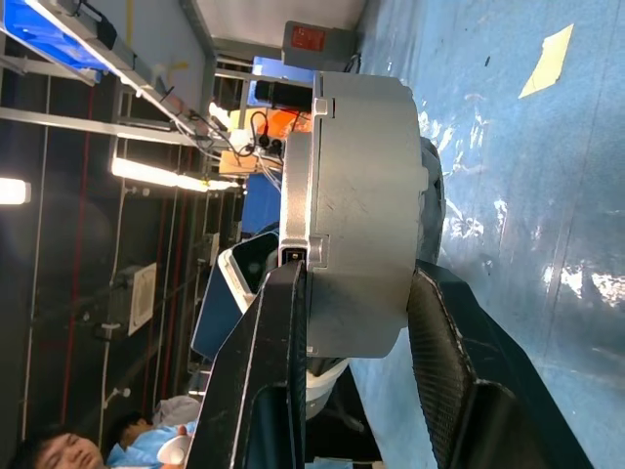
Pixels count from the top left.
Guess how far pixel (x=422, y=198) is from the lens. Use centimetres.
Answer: Around 9 cm.
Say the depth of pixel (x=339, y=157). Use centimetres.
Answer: About 9 cm.
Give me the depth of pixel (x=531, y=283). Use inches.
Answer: It's 7 in away.
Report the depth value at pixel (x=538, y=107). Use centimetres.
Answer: 18 cm or so.
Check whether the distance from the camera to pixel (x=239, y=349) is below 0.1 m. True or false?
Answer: true
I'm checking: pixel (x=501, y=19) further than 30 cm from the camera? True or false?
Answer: false
